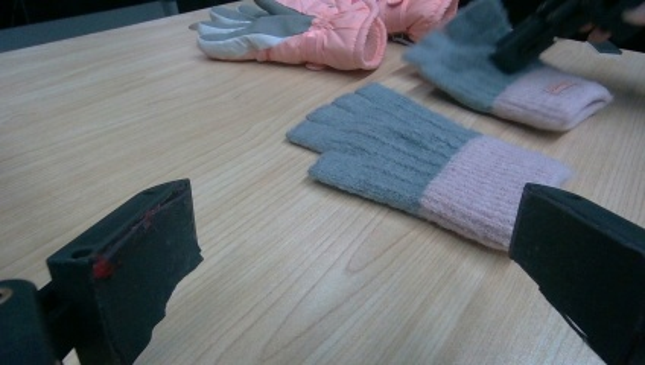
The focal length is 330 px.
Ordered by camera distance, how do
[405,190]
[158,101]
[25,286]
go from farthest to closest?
[158,101] → [405,190] → [25,286]

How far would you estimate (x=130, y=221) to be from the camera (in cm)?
6.8

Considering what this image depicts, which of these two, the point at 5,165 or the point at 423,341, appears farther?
the point at 5,165

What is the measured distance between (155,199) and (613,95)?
364mm

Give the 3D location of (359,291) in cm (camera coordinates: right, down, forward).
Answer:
(1.6, 4.7, 14.2)

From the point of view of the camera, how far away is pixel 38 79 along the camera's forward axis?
12.37 inches

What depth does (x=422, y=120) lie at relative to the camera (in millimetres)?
228

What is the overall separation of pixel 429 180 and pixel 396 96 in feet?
0.32

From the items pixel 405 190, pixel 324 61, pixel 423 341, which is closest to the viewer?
pixel 423 341

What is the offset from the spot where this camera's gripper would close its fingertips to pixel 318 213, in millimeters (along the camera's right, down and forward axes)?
(-12, 9, 63)

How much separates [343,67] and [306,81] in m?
0.04

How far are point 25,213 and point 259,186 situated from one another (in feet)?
0.41

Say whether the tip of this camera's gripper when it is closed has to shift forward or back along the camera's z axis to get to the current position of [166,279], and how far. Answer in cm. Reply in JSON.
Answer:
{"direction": "back", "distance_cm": 3.6}

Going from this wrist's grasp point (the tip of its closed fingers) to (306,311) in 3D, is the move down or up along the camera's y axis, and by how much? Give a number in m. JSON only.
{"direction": "down", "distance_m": 0.045}

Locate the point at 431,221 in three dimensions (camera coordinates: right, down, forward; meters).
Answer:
(0.057, 0.020, 0.172)

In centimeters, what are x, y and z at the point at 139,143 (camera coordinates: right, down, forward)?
(-12.8, -2.7, 22.9)

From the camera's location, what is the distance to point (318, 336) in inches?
5.00

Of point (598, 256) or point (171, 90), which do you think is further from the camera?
point (171, 90)

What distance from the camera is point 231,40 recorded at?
1.070 feet

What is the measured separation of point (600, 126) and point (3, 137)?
43.5cm

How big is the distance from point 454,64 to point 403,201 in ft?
0.54

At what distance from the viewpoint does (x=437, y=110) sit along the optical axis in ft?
0.86

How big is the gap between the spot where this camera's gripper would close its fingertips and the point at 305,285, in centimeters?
5.1

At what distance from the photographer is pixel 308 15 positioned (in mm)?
320

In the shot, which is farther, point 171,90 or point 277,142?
point 171,90

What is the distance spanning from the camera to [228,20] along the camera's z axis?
0.36m

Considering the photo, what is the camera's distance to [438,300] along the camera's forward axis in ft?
0.45
